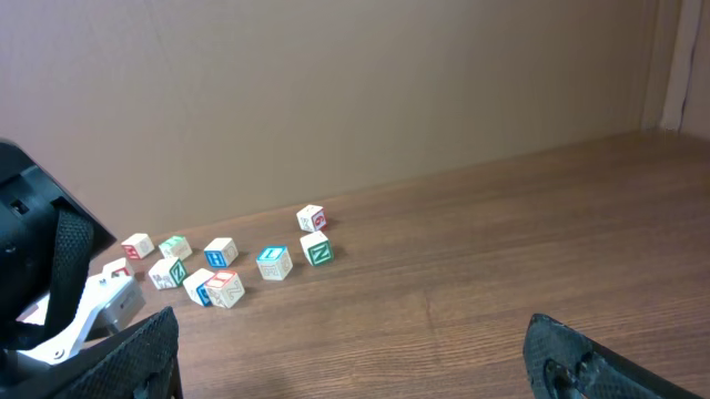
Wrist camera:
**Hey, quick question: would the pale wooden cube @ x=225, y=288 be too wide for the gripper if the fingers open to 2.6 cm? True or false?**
True.

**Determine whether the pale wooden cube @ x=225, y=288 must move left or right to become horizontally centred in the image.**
Right.

